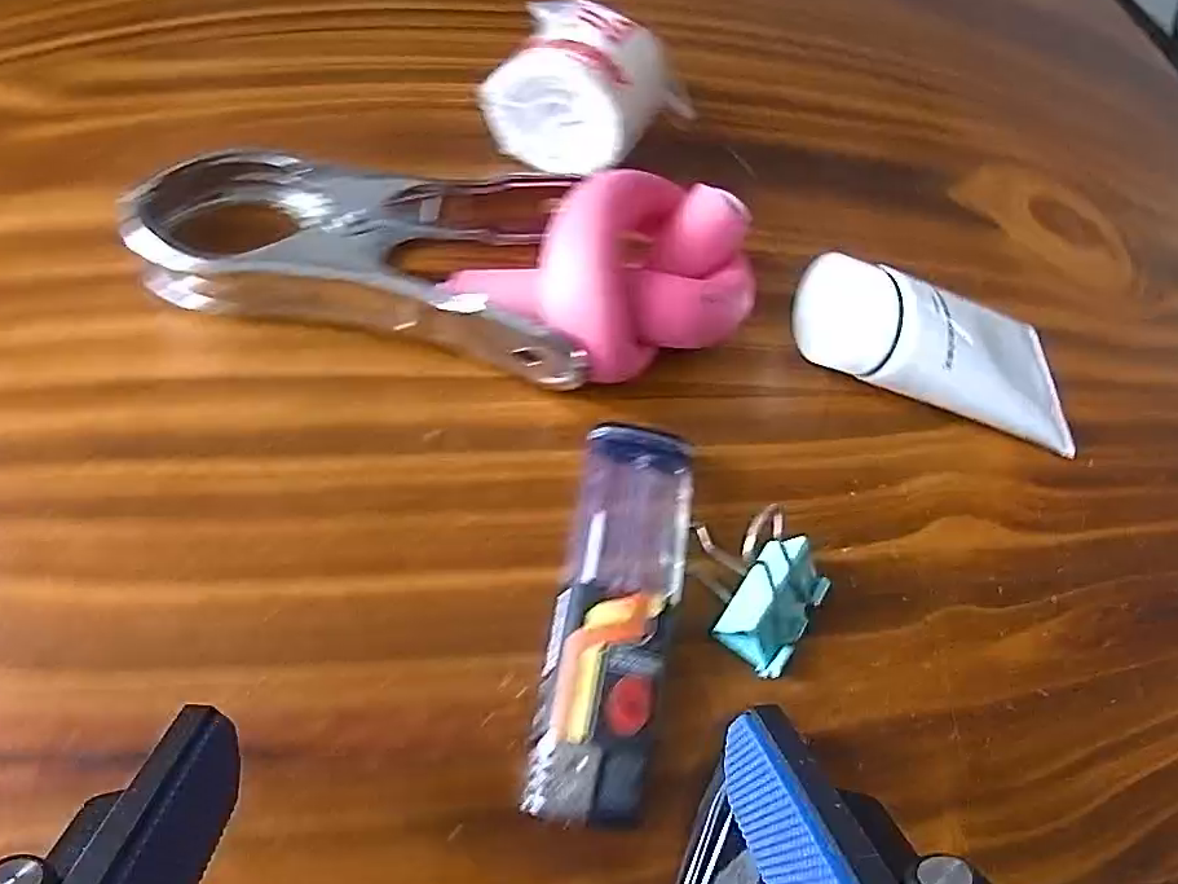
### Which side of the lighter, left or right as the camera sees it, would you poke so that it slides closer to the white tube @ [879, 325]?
left

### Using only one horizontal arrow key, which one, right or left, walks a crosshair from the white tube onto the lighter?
left

